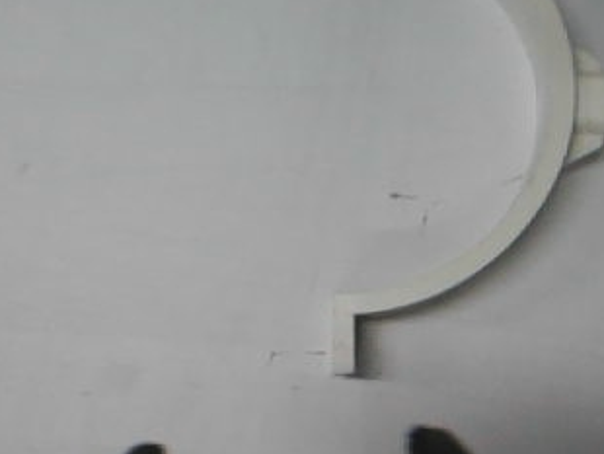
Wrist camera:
the point at (37, 369) / the point at (26, 412) distance (cm) = 1.2
the point at (26, 412) camera depth (cm) = 26.4
range the point at (341, 213) to the point at (577, 291) (cm) = 6.8
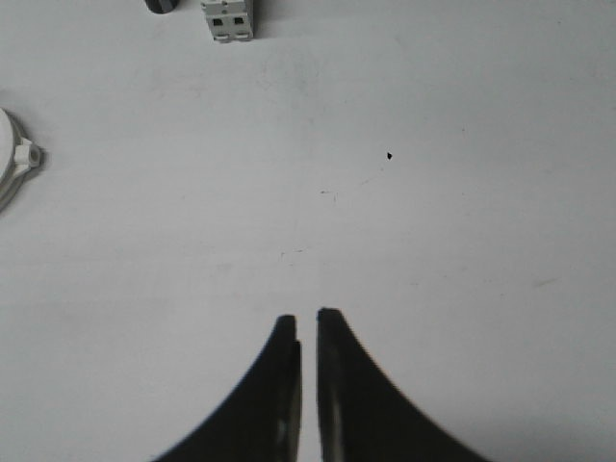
the point at (348, 308) / the point at (423, 235) distance (cm) = 7.5
the point at (496, 273) camera depth (cm) = 32.3
range the point at (496, 273) to the point at (103, 378) (cm) = 27.2
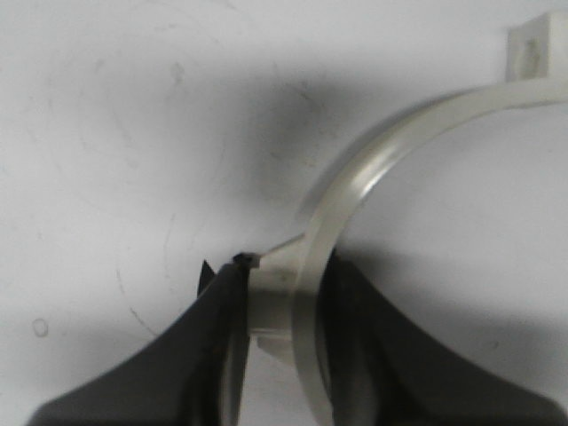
the point at (500, 333) / the point at (215, 135) distance (cm) = 10.0
the point at (477, 342) camera depth (cm) = 12.8
range the point at (15, 319) to the point at (74, 410) (cm) = 9.1
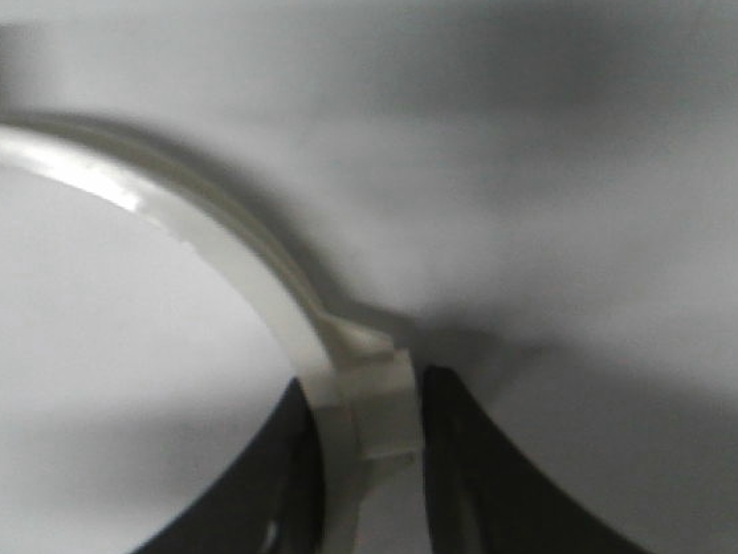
the point at (664, 304) / the point at (119, 391) distance (cm) = 10.1
the point at (119, 391) camera depth (cm) = 12.4
range the point at (513, 363) to the point at (296, 300) (cm) = 4.3
